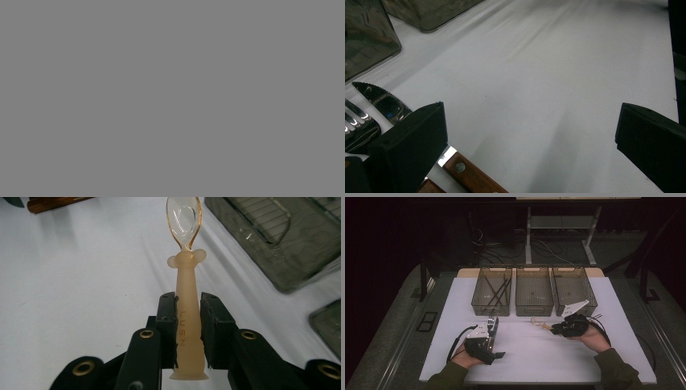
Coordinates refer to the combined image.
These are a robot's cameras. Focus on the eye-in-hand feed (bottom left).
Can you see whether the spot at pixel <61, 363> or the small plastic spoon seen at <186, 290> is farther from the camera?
The spot at pixel <61, 363>.
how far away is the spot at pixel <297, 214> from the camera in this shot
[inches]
4.4 inches.
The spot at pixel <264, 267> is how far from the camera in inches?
6.4 inches.
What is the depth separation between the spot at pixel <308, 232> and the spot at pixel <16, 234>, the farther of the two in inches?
4.5 inches.
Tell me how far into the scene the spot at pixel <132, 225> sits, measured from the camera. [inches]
8.4 inches.
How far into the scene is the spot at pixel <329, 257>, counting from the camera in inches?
4.4 inches.
